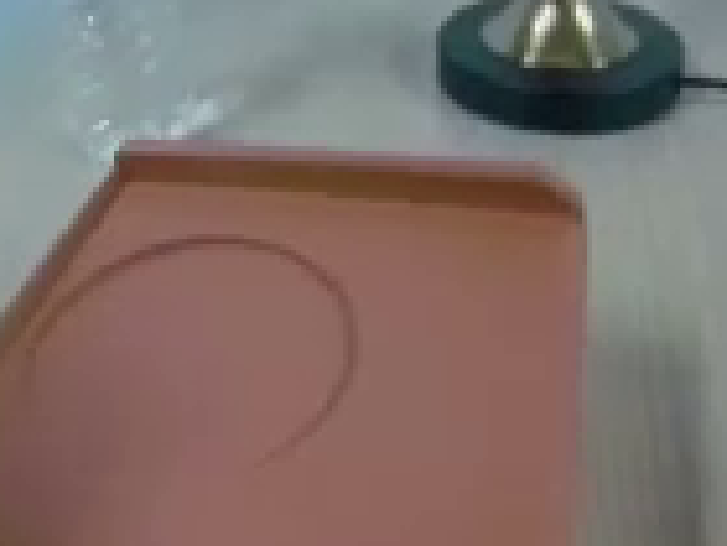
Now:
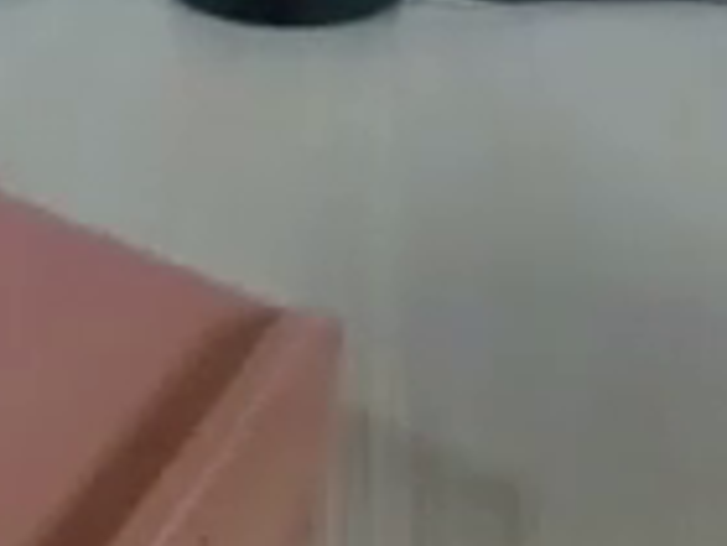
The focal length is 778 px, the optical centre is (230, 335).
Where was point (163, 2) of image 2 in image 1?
[437, 105]
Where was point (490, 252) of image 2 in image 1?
out of view
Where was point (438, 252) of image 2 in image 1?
out of view
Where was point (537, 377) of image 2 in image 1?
out of view
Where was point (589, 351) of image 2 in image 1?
out of view
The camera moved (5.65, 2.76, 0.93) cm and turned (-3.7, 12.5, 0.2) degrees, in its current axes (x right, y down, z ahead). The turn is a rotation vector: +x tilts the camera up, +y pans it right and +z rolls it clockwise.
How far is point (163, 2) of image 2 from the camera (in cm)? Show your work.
Same point in image 1: (437, 105)
Lens distortion: too large to triangulate
Depth ≈ 39.3 cm
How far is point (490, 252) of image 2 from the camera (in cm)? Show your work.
Same point in image 1: out of view, so can't triangulate
Depth ≈ 26.1 cm
